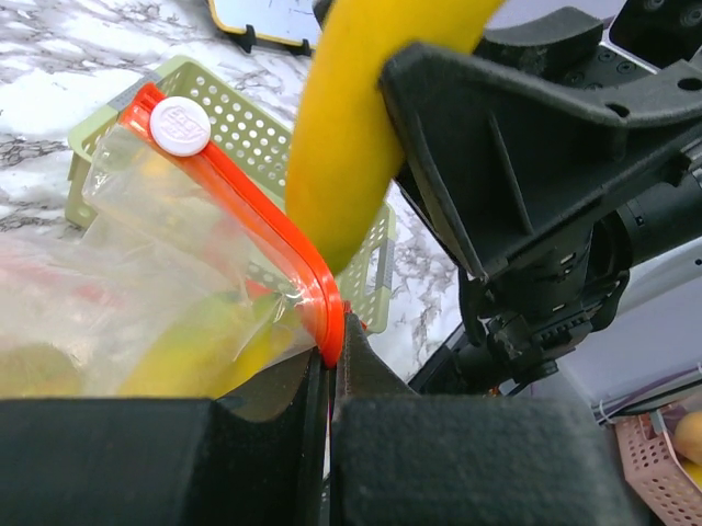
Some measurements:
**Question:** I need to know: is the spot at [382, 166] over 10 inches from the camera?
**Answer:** No

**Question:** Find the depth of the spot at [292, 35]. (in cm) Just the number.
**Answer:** 76.7

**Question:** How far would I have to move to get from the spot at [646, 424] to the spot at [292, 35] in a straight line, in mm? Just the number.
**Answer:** 906

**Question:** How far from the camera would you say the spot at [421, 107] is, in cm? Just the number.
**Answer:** 10.3

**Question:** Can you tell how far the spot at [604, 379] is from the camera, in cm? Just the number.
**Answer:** 76.6

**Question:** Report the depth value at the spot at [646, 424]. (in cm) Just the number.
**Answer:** 70.7

